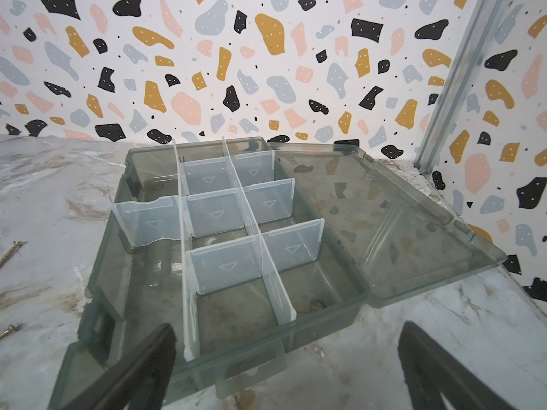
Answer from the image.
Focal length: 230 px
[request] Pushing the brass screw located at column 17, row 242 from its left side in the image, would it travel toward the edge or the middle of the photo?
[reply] the middle
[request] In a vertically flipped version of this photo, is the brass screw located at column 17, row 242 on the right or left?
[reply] left
